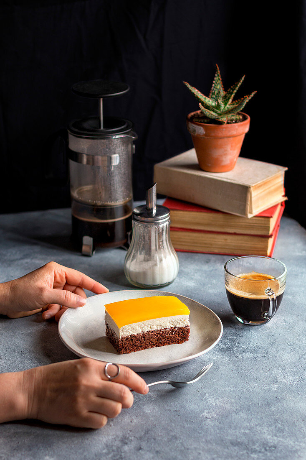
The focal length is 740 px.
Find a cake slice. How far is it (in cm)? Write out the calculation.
Position in the image: (146, 323)
Edge pixels: (105, 326), (188, 318)
Apparent span = sqrt((188 - 105)**2 + (326 - 318)**2) = 83 px
Actual span ~ 10.1 cm
Distance = focal length * actual span / apparent span = 740 * 10.1 / 83 = 90.0 cm
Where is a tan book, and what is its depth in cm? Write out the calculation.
Position in the image: (222, 186)
Edge pixels: (154, 177), (282, 191)
Apparent span = sqrt((282 - 154)**2 + (191 - 177)**2) = 129 px
Actual span ~ 20.1 cm
Distance = focal length * actual span / apparent span = 740 * 20.1 / 129 = 115.3 cm
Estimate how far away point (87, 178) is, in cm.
115.5
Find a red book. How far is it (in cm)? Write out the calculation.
Position in the image: (223, 230)
Edge pixels: (170, 226), (277, 234)
Apparent span = sqrt((277 - 170)**2 + (234 - 226)**2) = 107 px
Actual span ~ 16.5 cm
Distance = focal length * actual span / apparent span = 740 * 16.5 / 107 = 114.1 cm
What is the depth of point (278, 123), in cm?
130.6
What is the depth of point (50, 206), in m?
1.384
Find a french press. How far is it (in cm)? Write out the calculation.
Position in the image: (101, 171)
Edge pixels: (101, 80), (101, 245)
Apparent span = 245 - 80 = 165 px
Actual span ~ 25.6 cm
Distance = focal length * actual span / apparent span = 740 * 25.6 / 165 = 114.8 cm
